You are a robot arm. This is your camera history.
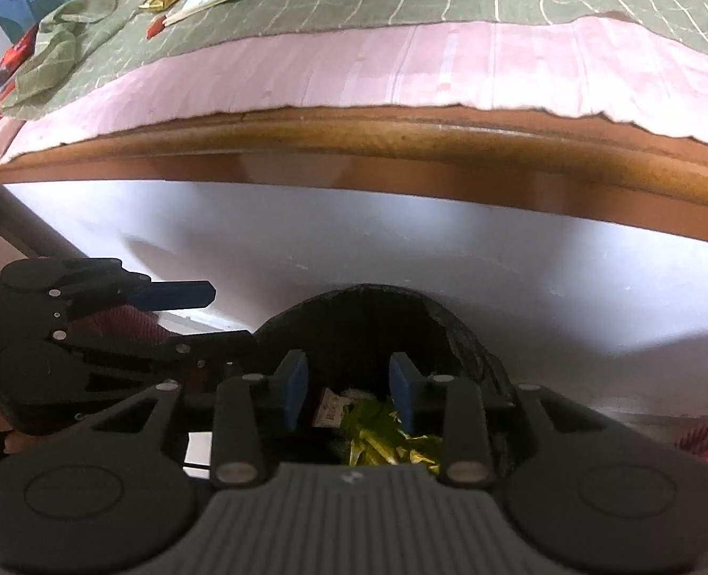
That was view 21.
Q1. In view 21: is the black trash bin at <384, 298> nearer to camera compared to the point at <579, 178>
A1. No.

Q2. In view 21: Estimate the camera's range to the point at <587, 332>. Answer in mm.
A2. 335

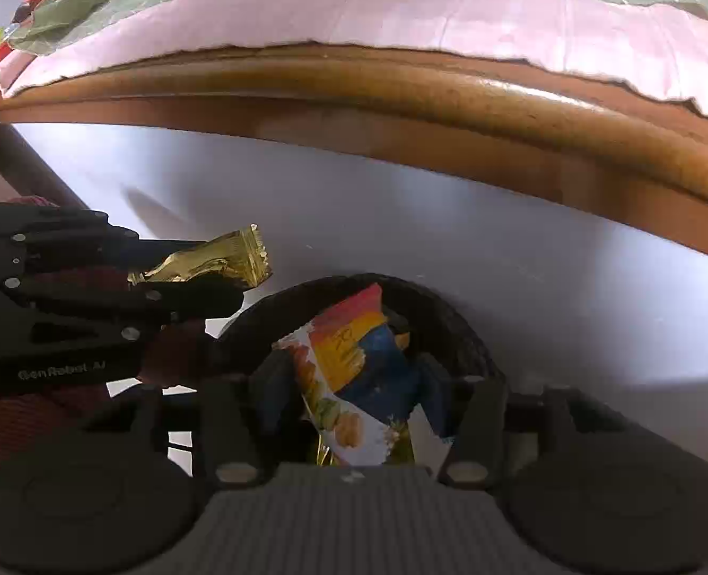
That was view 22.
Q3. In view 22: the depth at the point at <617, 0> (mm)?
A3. 108

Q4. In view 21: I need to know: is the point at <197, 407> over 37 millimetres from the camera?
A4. Yes.

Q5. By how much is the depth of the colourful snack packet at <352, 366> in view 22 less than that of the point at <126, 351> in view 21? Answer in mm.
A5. 27

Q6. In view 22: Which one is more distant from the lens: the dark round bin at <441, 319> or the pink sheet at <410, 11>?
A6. dark round bin

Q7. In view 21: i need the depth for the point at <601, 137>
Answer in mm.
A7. 125

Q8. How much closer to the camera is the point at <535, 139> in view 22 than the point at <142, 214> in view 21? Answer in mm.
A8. 295

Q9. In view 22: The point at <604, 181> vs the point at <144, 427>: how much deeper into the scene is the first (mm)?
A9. 62

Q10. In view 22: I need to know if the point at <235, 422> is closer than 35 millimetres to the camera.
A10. No.

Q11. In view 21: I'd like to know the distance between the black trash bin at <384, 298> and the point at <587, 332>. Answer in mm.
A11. 206

